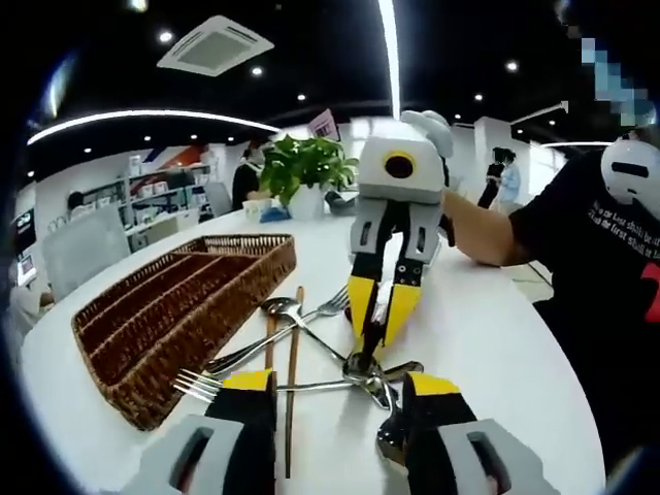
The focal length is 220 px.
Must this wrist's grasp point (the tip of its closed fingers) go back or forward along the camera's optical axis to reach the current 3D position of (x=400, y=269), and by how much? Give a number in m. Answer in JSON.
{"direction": "forward", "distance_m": 0.039}

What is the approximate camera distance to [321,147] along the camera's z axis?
0.63 metres

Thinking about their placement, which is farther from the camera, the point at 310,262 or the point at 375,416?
the point at 310,262

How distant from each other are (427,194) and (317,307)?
17.0 cm

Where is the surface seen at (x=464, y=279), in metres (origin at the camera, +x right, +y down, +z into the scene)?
(0.185, 0.019, 0.294)

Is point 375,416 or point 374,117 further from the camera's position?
point 374,117

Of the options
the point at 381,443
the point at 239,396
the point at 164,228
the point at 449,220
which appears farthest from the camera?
the point at 164,228

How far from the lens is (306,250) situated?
1.450 feet

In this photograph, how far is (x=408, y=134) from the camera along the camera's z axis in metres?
0.14

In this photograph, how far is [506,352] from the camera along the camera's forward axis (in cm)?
15.5

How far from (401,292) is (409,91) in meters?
4.29

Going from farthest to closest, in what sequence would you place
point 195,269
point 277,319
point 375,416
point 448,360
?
1. point 195,269
2. point 277,319
3. point 448,360
4. point 375,416

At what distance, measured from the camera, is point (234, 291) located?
0.21m

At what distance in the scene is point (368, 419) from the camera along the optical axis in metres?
0.12

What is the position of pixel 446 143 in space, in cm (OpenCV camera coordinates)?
(8.8, -10.5, 14.8)

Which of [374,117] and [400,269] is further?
[374,117]

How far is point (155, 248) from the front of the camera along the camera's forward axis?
59.4cm

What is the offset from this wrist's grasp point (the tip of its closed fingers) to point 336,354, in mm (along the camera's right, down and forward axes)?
(-2, 23, 50)

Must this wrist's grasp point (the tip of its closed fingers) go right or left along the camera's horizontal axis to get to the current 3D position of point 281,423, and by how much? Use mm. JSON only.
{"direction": "left", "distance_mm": 39}

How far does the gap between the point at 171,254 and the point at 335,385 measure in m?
0.39

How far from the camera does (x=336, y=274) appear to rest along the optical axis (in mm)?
329

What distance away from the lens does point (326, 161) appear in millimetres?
639

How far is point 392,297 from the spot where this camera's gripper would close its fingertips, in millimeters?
57

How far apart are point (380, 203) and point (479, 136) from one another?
4857 mm

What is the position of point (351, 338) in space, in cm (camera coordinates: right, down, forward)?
(0.8, 6.7, 19.9)

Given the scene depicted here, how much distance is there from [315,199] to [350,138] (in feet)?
14.80

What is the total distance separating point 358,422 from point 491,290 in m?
0.26
